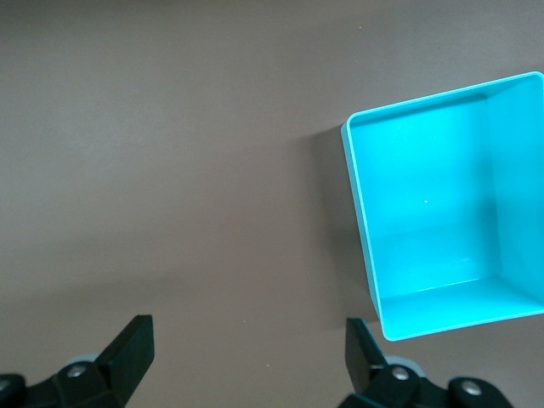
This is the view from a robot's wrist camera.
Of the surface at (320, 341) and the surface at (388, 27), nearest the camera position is the surface at (388, 27).
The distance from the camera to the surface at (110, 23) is 47.8 centimetres.
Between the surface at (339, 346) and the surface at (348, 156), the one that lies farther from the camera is the surface at (339, 346).
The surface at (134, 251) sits 54.7 centimetres from the camera.
